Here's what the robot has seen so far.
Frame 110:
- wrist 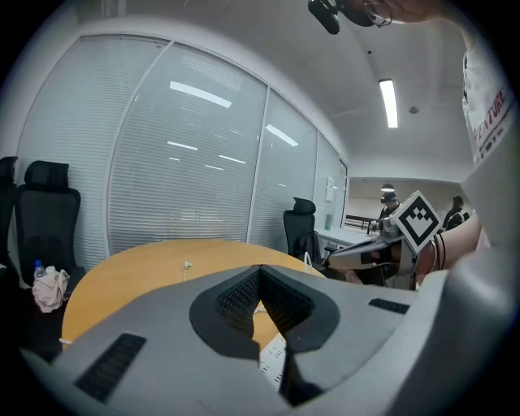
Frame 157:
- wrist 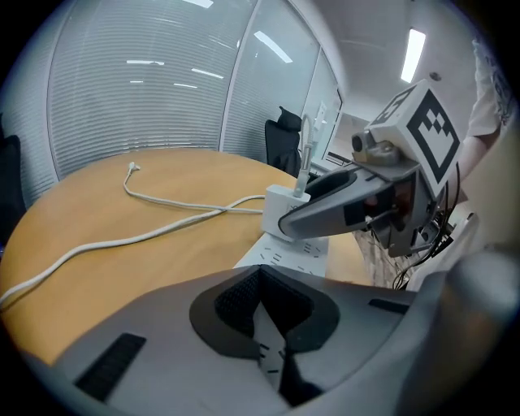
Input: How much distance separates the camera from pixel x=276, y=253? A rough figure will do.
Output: 136 millimetres
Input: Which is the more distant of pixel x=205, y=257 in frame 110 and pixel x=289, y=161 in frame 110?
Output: pixel x=289, y=161 in frame 110
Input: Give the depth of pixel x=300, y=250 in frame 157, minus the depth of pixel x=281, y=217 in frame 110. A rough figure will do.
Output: -1190 millimetres
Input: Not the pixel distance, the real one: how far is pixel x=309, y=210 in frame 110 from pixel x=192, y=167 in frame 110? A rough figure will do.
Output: 1151 millimetres
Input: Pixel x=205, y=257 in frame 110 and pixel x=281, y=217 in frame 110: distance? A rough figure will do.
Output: 943 millimetres
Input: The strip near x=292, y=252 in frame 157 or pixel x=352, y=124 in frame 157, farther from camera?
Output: pixel x=352, y=124 in frame 157
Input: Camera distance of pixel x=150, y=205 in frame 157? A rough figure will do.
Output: 170 millimetres
